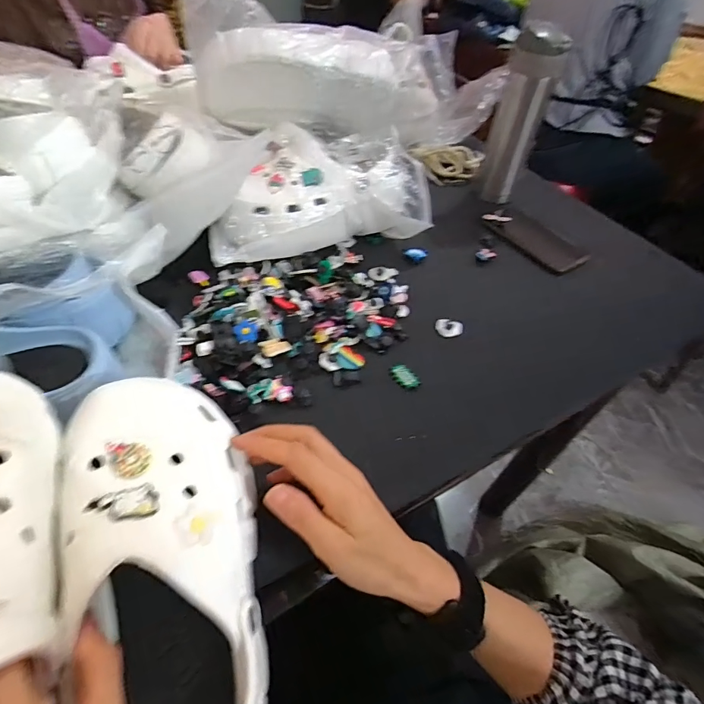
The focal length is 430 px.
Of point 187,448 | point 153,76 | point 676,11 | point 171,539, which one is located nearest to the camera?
point 171,539

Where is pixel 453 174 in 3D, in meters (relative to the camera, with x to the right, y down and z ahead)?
(0.173, -0.304, 0.736)

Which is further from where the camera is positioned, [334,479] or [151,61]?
[151,61]

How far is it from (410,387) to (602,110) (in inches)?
43.87

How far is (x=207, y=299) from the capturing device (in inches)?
18.41

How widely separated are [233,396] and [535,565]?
0.713 m

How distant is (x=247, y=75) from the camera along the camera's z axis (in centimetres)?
54.0

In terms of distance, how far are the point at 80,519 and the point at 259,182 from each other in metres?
0.404

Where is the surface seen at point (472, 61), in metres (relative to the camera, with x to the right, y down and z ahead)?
(0.507, -1.228, 1.820)

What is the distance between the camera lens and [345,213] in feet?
1.800

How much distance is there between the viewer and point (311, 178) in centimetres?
51.9

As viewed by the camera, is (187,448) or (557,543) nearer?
(187,448)

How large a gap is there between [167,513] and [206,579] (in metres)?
0.045

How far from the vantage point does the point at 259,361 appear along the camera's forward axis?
0.435m

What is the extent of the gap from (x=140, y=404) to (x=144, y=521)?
0.246ft

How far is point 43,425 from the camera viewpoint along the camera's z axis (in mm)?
267

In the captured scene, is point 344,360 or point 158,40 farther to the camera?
point 158,40

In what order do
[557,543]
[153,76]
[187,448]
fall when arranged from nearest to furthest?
[187,448]
[153,76]
[557,543]

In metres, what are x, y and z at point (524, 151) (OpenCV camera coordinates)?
(0.259, -0.301, 0.647)

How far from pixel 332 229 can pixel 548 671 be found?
482mm

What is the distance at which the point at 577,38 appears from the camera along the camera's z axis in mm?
1077

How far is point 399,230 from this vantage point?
56.9cm

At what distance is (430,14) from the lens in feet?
6.502
